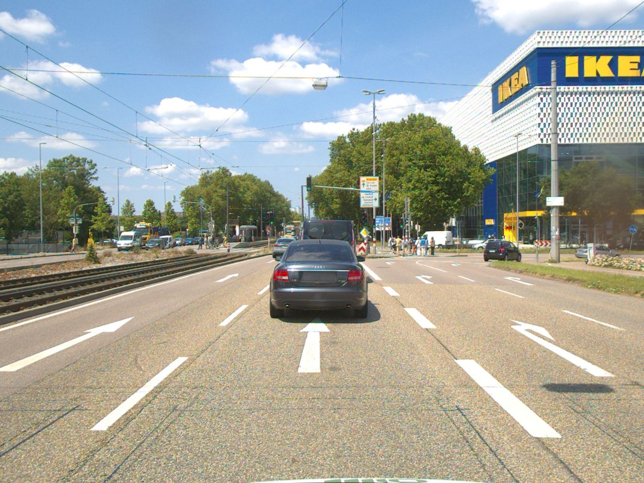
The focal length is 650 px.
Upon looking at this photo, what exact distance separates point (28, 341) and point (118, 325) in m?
1.88

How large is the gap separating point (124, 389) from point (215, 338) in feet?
10.7

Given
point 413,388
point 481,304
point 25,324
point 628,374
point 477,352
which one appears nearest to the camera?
point 413,388

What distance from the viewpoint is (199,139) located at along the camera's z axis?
39276 millimetres

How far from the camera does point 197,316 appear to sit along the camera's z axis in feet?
40.8

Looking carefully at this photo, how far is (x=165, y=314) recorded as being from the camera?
12.8 meters

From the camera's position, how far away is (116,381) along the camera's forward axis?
7048 mm

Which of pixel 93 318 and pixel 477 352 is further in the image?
pixel 93 318

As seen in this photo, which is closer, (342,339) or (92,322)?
(342,339)

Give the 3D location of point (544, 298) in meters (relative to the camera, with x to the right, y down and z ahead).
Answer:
(5.78, 1.40, 16.75)

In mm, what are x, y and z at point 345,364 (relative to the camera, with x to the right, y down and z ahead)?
(287, 1410, 7789)

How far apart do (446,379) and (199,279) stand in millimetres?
17111

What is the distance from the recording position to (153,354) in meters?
8.46

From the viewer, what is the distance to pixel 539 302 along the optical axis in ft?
51.1

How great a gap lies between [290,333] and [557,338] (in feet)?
13.6

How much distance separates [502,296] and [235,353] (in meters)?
10.2

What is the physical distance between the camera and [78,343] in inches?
369

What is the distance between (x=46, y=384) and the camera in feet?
22.3

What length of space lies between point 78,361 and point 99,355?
1.46 ft

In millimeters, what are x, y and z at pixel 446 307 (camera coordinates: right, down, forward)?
(2716, 1375, 14088)

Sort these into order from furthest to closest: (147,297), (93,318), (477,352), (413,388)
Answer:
(147,297)
(93,318)
(477,352)
(413,388)

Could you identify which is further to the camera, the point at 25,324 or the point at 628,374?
the point at 25,324

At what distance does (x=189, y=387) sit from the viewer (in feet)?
22.2
